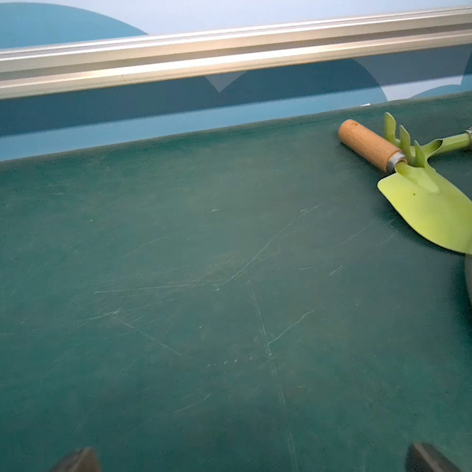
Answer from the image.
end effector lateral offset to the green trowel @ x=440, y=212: 6.0in right
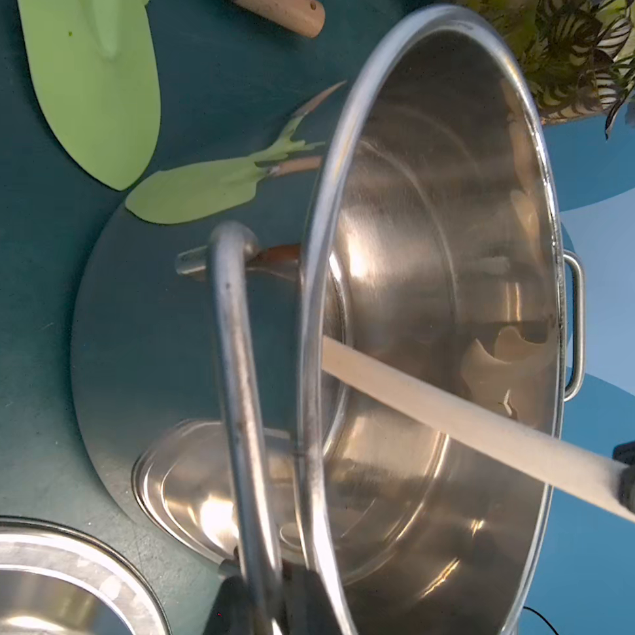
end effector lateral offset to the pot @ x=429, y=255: 4.0in right
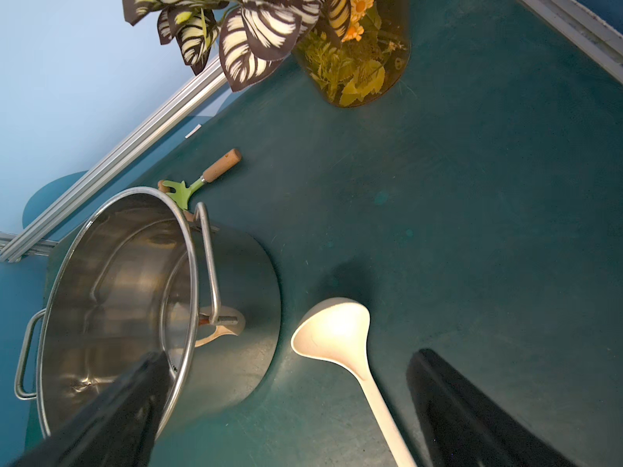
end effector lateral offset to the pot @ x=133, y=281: 9.2in left
